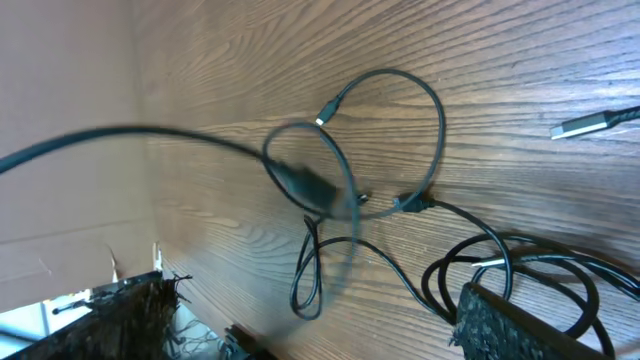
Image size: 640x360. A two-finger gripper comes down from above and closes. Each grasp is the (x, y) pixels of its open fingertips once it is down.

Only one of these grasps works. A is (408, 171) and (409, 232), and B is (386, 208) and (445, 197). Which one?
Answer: A

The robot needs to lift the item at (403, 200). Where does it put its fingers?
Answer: [[412, 221], [413, 184]]

